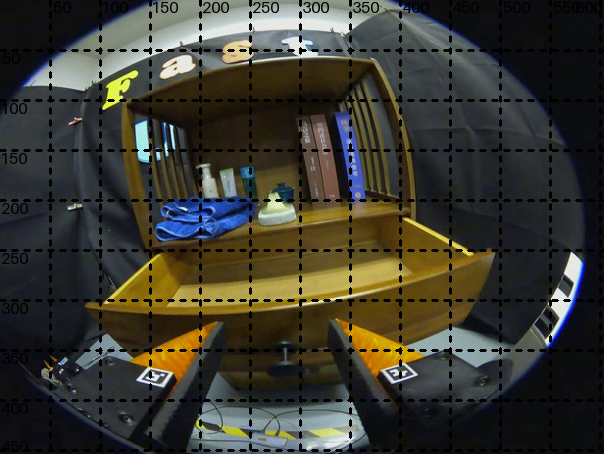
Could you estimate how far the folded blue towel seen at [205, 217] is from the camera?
15.2 in.

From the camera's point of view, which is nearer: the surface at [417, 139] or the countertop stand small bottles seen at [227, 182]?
The countertop stand small bottles seen at [227, 182].

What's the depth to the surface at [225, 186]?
23.4 in.

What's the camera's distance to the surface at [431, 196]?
32.7 in.

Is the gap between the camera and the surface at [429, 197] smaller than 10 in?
No.

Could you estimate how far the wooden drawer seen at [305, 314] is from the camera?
6.0 in.

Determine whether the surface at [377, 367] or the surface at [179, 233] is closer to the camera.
The surface at [377, 367].

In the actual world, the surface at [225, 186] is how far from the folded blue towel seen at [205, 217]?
9.4 in.

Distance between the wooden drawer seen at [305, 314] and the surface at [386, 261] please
11.8 in.

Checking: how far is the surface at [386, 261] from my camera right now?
15.8 in.

